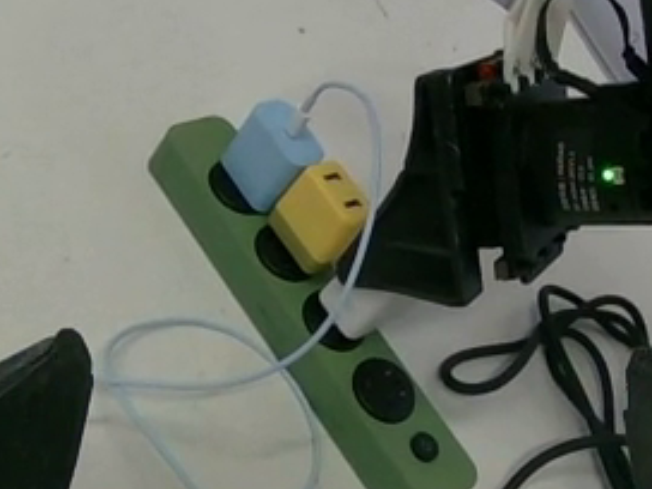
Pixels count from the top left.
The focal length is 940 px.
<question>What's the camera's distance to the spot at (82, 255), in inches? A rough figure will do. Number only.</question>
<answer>19</answer>
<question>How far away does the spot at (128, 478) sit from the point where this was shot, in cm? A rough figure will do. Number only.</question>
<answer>42</answer>
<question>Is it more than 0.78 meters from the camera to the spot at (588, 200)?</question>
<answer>Nope</answer>
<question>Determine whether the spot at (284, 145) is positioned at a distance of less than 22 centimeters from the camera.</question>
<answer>Nope</answer>
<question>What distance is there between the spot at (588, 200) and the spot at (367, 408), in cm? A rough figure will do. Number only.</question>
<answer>16</answer>
